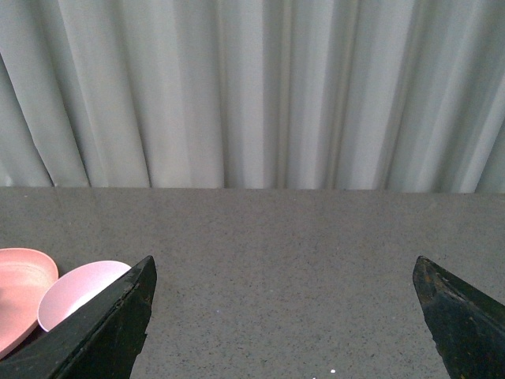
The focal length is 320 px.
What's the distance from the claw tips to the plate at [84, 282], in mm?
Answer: About 434 mm.
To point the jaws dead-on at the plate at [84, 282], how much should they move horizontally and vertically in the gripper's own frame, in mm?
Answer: 248 mm to the left; 261 mm down.
